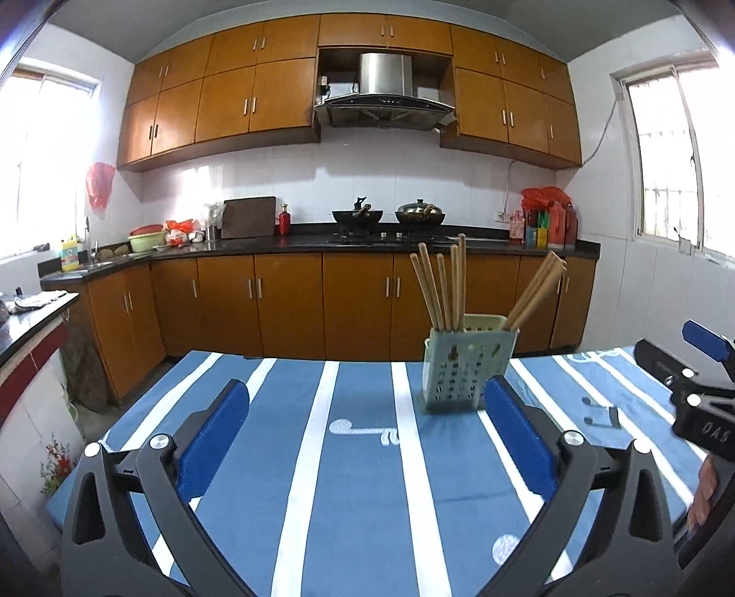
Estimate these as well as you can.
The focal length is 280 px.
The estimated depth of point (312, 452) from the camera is 0.33 metres.
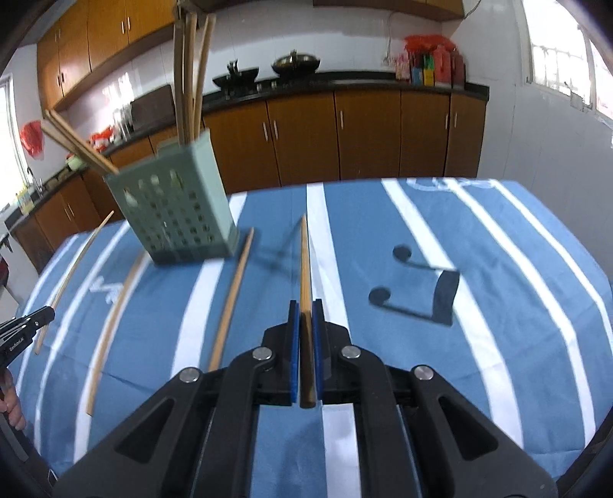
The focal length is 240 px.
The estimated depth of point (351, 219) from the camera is 0.31 metres.
